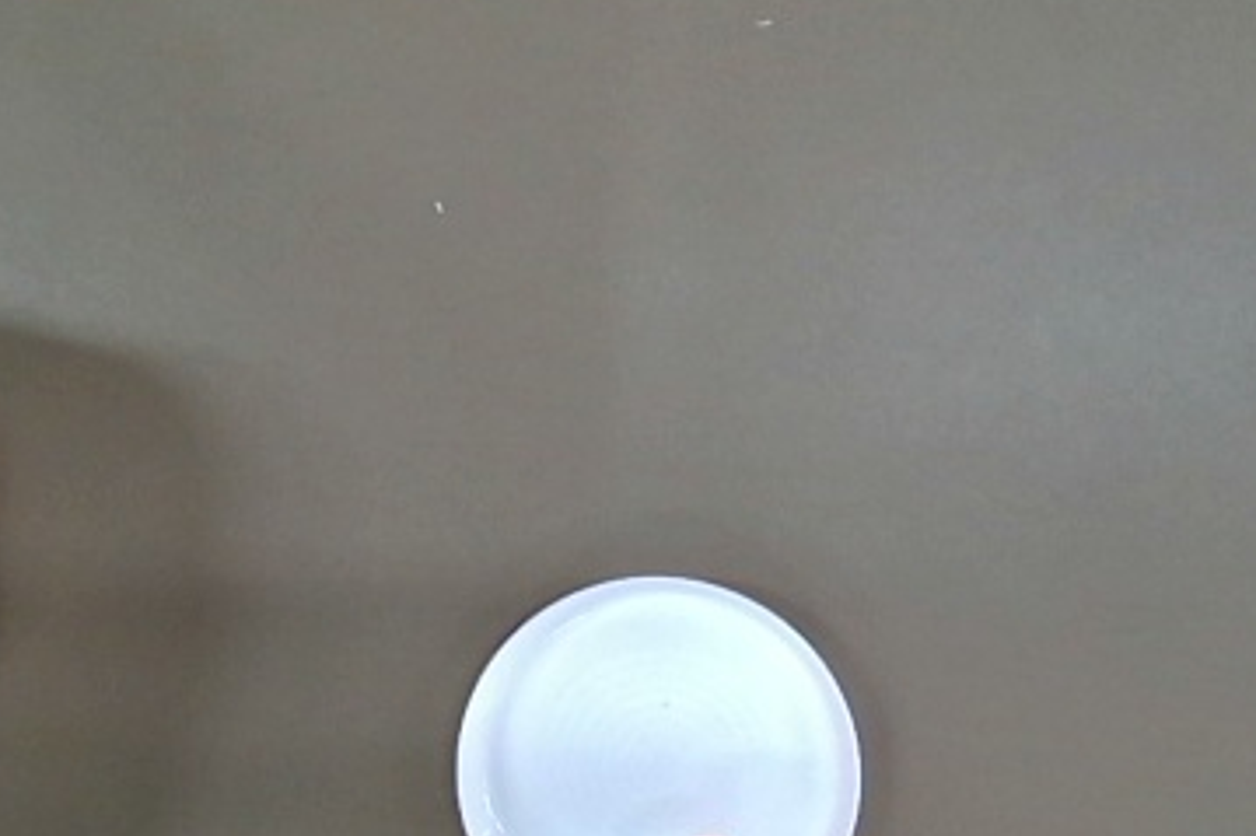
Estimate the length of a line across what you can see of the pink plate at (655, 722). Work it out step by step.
Physical size ~ 18.5 cm
Edges: (456, 776), (862, 776)
Apparent size = 862 - 456 = 406 px
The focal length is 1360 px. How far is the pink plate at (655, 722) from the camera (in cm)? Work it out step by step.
Depth = focal length * physical size / apparent size = 1360 * 18.5 / 406 = 62.0 cm
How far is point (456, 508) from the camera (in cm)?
62.6
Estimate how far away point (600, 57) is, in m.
0.604
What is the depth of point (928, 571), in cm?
61.9
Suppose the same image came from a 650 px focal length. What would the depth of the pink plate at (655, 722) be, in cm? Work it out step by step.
Depth = focal length * physical size / apparent size = 650 * 18.5 / 406 = 29.6 cm
